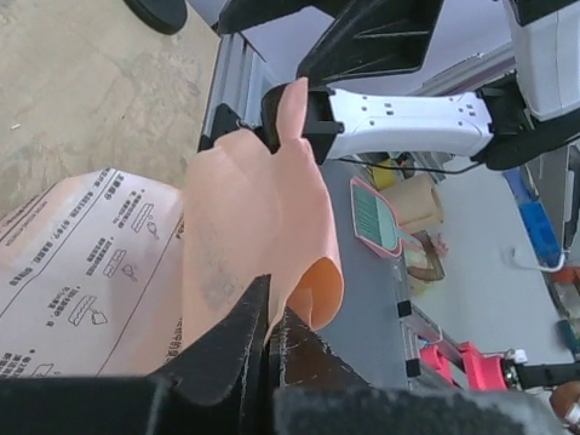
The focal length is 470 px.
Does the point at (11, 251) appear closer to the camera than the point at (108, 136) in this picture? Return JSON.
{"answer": true}

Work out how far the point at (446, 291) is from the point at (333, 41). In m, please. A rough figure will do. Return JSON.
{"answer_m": 2.69}

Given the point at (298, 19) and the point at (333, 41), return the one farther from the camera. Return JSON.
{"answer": "point at (298, 19)"}

